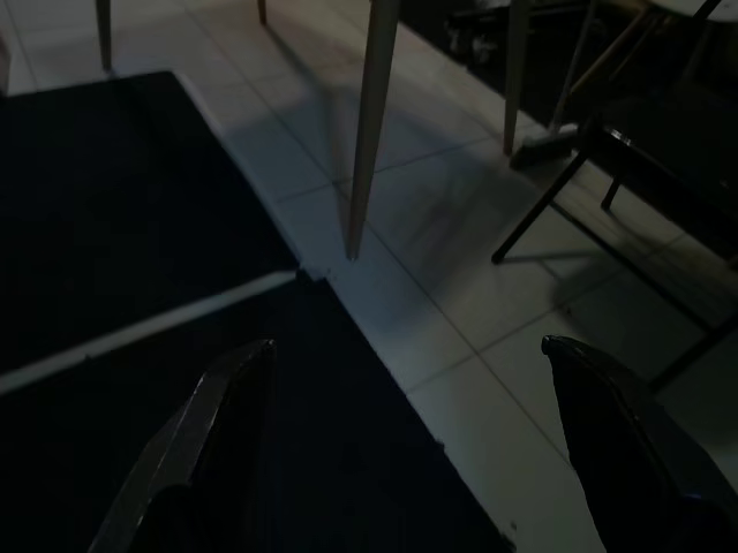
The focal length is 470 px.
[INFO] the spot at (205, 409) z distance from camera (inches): 3.0
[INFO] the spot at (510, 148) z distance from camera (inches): 54.7
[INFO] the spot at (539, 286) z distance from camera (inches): 41.9
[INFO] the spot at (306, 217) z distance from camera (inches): 44.1
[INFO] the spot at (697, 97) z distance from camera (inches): 36.3
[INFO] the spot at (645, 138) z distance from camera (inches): 31.2
